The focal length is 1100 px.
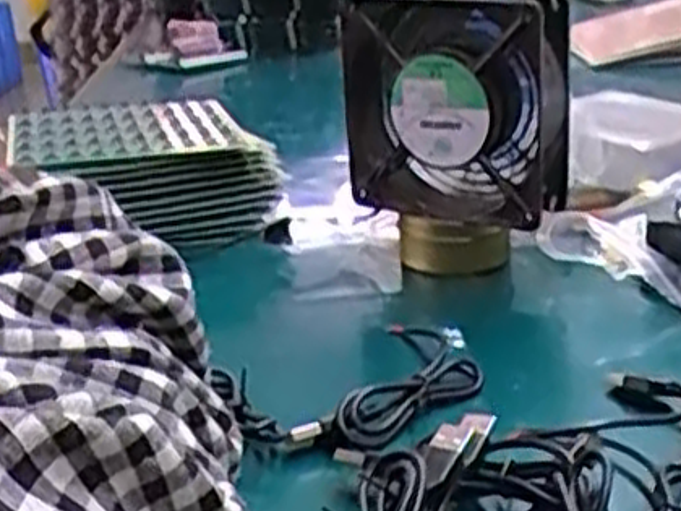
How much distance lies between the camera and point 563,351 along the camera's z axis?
2.044 ft

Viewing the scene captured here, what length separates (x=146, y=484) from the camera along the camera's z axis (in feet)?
0.840

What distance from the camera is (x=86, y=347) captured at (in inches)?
11.19

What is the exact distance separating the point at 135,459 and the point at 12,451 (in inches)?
1.15

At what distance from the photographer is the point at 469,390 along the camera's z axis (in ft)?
1.592

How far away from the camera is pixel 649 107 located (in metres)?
0.782

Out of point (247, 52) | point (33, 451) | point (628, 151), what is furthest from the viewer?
point (247, 52)

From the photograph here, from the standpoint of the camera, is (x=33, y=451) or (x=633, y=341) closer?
(x=33, y=451)

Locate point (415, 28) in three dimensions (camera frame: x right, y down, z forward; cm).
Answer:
(4.1, -12.3, 59.6)

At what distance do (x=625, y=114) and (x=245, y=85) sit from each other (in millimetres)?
673

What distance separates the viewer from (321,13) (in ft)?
4.480

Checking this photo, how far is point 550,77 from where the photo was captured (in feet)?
1.869

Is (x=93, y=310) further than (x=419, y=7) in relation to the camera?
No

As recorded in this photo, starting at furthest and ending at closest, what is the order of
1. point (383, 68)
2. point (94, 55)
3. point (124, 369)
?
1. point (94, 55)
2. point (383, 68)
3. point (124, 369)

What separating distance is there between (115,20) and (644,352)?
2291mm

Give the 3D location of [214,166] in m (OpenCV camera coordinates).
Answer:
(-0.082, -0.058, 0.731)

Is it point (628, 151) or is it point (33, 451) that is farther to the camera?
point (628, 151)

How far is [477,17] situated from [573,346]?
0.195 m

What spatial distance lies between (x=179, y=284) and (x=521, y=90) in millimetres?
320

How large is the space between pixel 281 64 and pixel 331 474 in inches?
38.71

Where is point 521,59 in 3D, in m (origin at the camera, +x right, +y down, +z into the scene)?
(0.095, -0.104, 0.576)

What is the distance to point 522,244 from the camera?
652 millimetres

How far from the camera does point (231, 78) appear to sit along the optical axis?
138.0 cm
